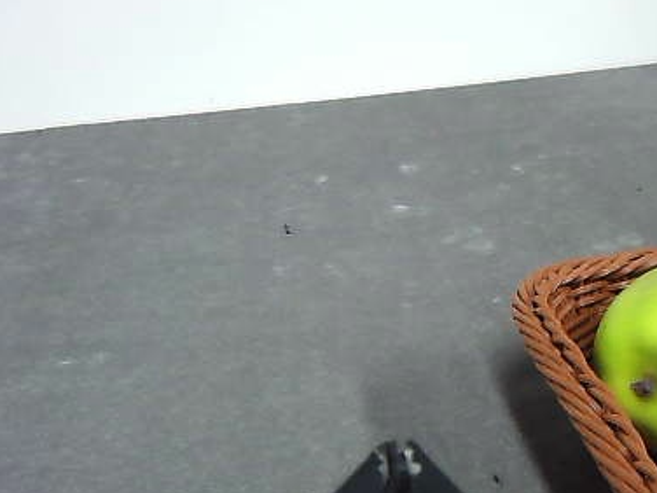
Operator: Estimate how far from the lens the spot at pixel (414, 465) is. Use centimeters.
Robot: Somewhere near 11.7 cm.
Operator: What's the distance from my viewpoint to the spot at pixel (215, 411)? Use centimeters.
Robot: It's 35.9 cm away.
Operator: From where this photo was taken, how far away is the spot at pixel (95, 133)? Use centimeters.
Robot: It's roughly 74.1 cm from the lens.
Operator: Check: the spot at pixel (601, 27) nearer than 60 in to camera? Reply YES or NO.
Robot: YES.
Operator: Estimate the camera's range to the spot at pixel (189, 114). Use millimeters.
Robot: I'd estimate 773 mm.
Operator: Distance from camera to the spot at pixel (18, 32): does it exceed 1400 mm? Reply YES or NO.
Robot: NO.
